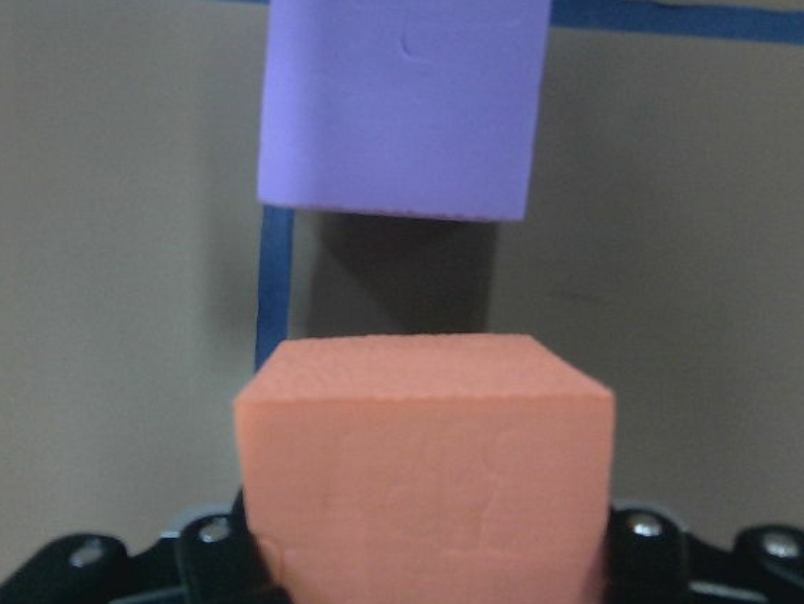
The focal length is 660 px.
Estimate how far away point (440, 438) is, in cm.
10.1
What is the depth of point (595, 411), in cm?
10.2
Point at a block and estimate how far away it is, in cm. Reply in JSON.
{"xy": [426, 473], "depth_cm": 10.2}
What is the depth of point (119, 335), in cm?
21.4
